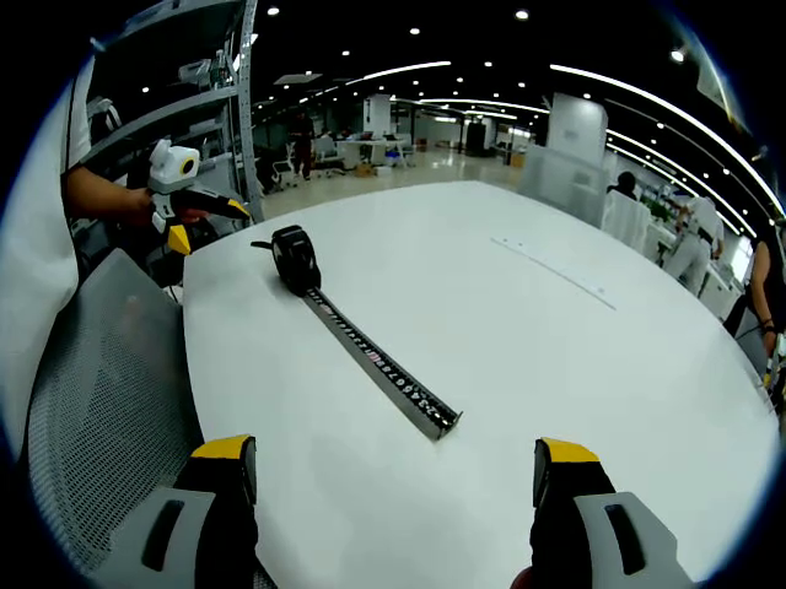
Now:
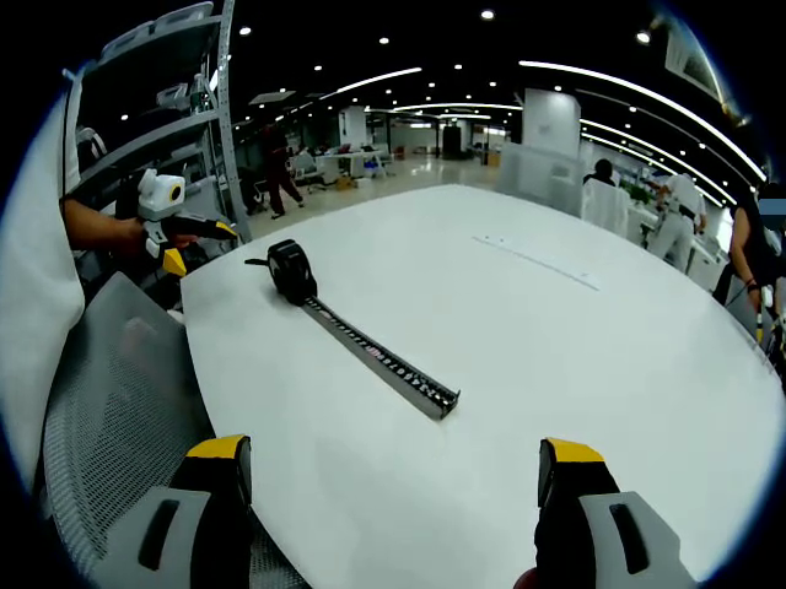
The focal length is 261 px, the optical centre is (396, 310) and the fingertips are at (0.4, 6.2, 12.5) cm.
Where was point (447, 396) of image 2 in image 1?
[448, 415]
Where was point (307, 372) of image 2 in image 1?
[301, 371]
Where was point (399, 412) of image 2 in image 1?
[396, 425]
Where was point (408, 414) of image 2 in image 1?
[405, 428]
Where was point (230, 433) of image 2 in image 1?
[232, 433]
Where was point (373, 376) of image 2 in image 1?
[371, 383]
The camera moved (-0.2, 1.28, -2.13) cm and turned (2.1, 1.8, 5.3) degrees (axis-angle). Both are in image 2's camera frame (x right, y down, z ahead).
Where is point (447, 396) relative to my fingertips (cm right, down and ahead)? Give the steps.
Same point in image 1: (448, 415)
Lens distortion: too large to triangulate
Depth by eye: about 22.3 cm
Right of the camera: about 4.6 cm
Down from the camera: about 7.7 cm
From the fingertips = (right, down, depth) - fingertips = (4.6, 7.7, 22.3) - (0.4, 6.2, 12.5) = (4.2, 1.5, 9.8) cm
Between the fingers? no
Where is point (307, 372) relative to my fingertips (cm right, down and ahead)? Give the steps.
Same point in image 1: (301, 371)
Lens distortion: small
Without the rotation = (301, 371) rotated by (-2.1, -1.8, -5.3) degrees = (297, 391)
Parallax in y = 391 - 372 = 19 px
Pixels from centre = 391 - 310 = 81 px
Depth = (focal length * move down - pixels from centre * move ahead) / parallax = (261 * 1.28 - 81 * (-2.13)) / 19 = (334.08 - (-172.53)) / 19 = 506.61 / 19 = 26.7 cm
Right of the camera: about -9.7 cm
Down from the camera: about 6.8 cm
From the fingertips = (right, down, depth) - fingertips = (-9.7, 6.8, 26.7) - (0.4, 6.2, 12.5) = (-10.1, 0.6, 14.2) cm
Between the fingers? no
